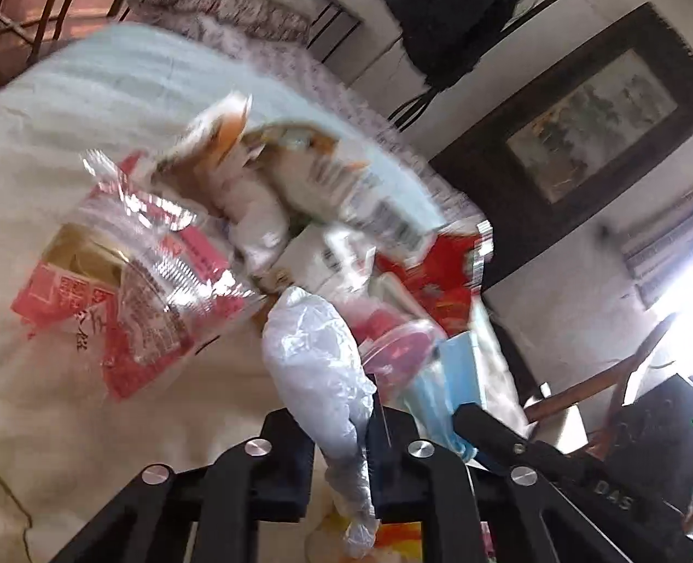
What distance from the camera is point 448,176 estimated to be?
1.351m

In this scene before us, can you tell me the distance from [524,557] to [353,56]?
195.3 cm

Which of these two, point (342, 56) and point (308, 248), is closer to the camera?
point (308, 248)

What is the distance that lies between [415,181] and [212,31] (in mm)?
899

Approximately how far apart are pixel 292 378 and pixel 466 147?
4.755 feet

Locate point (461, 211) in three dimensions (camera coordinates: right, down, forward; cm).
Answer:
(38.8, -24.0, 108.2)

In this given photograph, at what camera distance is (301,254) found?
0.147m

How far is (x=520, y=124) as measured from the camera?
46.18 inches

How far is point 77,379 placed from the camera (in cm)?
7.8

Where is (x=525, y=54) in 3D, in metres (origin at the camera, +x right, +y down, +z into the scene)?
(0.792, -1.016, 1.089)

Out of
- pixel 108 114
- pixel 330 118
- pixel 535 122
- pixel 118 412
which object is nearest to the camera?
pixel 118 412

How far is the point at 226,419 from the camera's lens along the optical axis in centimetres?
10.8

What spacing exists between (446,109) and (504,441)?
1586 mm

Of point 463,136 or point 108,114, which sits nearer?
point 108,114

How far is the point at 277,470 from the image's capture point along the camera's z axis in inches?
2.68

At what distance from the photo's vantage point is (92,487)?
6.3 cm

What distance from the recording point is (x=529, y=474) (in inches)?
2.50
